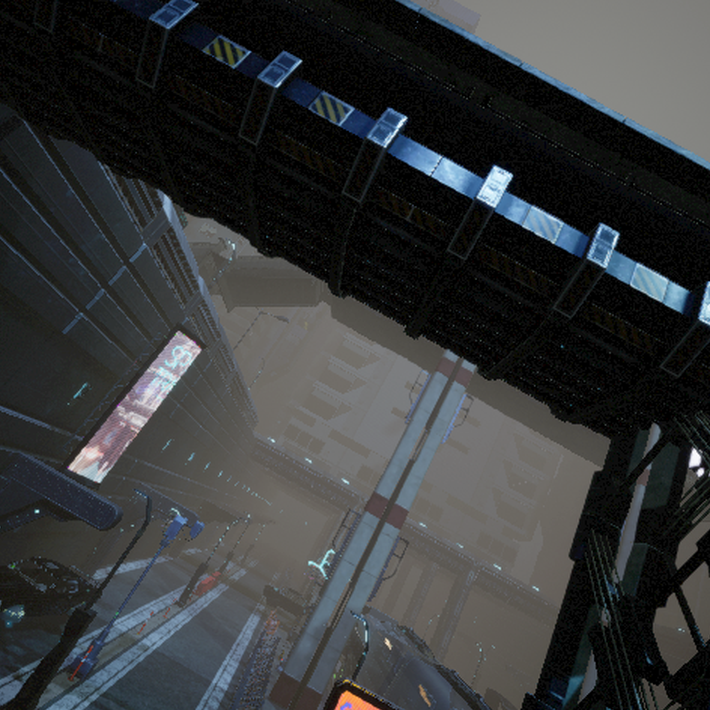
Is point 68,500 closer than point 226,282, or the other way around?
point 68,500

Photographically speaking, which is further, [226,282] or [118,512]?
[226,282]

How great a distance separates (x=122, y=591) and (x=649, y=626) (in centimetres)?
2878

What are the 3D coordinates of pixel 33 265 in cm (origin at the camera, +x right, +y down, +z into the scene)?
(-781, -227, 1261)

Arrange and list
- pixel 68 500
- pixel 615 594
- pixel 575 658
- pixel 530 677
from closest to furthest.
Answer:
1. pixel 615 594
2. pixel 575 658
3. pixel 68 500
4. pixel 530 677

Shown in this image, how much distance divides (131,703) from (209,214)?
1729cm

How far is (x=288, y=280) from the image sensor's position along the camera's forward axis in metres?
32.5

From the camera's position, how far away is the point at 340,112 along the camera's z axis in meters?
5.23

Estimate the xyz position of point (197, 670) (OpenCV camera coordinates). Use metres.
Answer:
(-6.67, 13.59, 22.66)

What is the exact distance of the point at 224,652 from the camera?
88.0 ft

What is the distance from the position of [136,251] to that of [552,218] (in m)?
14.1

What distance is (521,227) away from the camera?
16.5 feet

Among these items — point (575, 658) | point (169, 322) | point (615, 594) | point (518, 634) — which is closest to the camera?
point (615, 594)

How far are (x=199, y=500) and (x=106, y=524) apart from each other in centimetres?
2870

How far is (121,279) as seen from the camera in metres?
15.7

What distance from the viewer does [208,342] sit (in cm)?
2673

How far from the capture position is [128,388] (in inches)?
758

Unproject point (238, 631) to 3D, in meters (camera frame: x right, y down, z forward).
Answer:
(-7.03, 17.02, 32.00)

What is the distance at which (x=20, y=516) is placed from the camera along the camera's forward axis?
15.7 meters

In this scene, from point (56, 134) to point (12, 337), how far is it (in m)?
7.30

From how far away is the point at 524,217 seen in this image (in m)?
5.03

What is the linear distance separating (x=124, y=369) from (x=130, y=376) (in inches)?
32.4

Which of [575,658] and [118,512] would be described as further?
[118,512]
